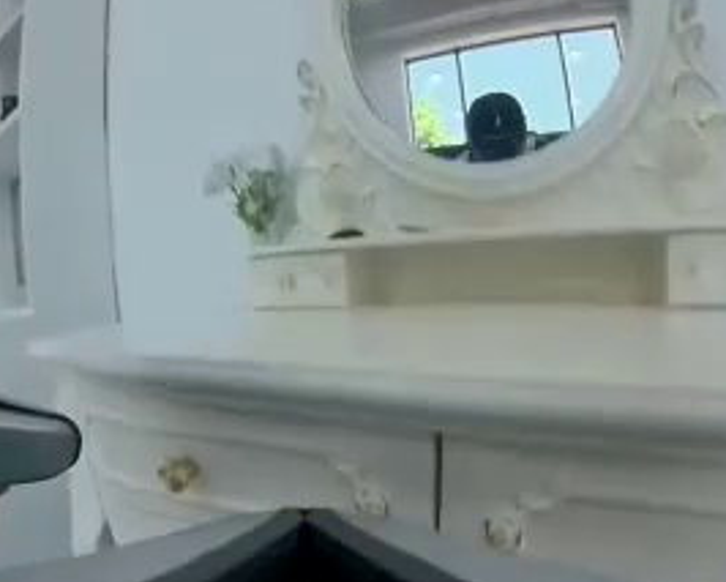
Comparing the point at 121,214 and the small plant at 257,184, the more distant object is the point at 121,214.
The estimated depth of the point at 569,99 from the camera is 54.4 centimetres.
The straight-line distance between the point at 569,99 and the small plant at 257,184 is 48.5 centimetres.
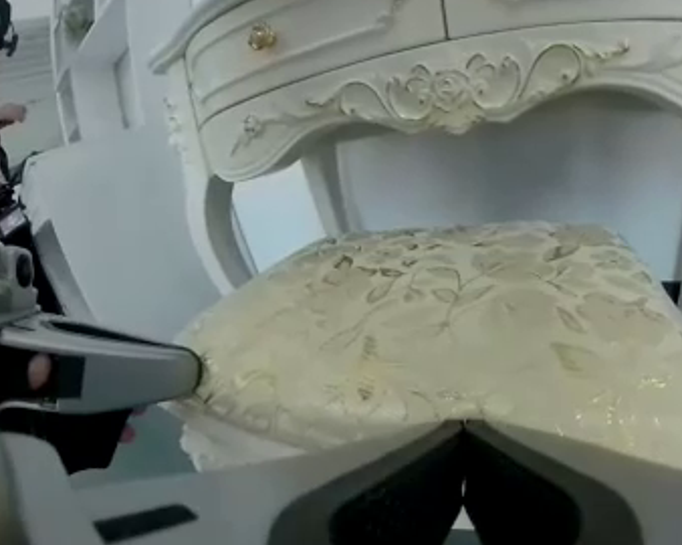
Comparing the point at 646,27 and the table at 521,9, the more distant object is the table at 521,9.
The estimated depth of the point at 438,21 from the camera is 23.7 centimetres.
The straight-line distance between the table at 521,9 and the point at 485,43 is 4.7 centimetres.
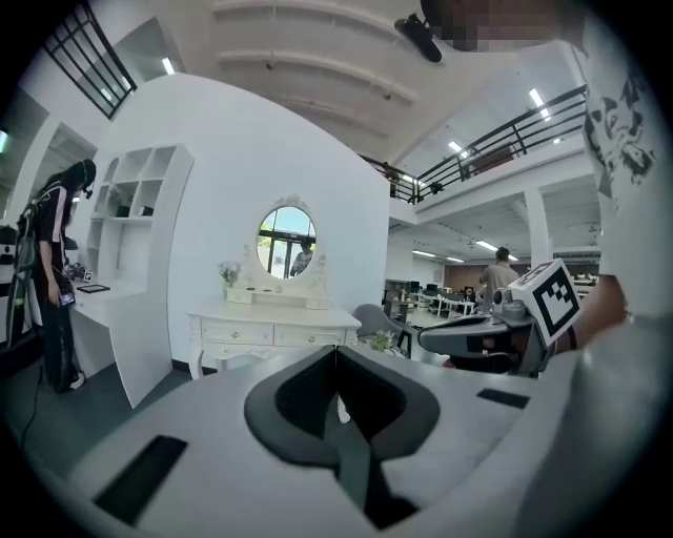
Comparing the dressing table at 276,328 and the point at 425,265, the more distant object is the point at 425,265.
The estimated depth of the point at 342,285 from the camera is 136.0 centimetres.
The straight-line distance between the dressing table at 276,328 and the point at 376,225 is 123.3 centimetres.
